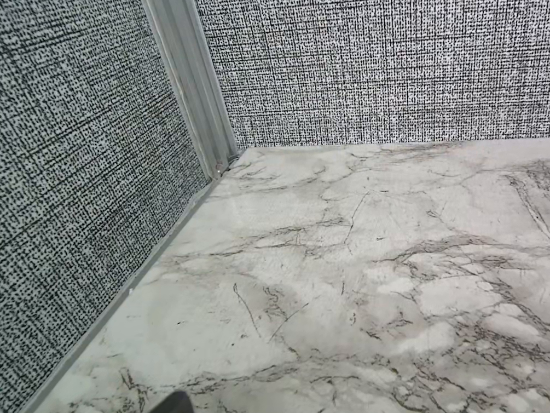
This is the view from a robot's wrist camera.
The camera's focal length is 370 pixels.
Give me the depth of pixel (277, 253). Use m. 0.337 m
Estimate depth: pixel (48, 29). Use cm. 37.9 cm
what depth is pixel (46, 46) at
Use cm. 37.8 cm
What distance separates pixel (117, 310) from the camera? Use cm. 33.2 cm
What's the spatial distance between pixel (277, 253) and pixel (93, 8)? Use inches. 11.7 in
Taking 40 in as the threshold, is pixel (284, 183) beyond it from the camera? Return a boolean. false
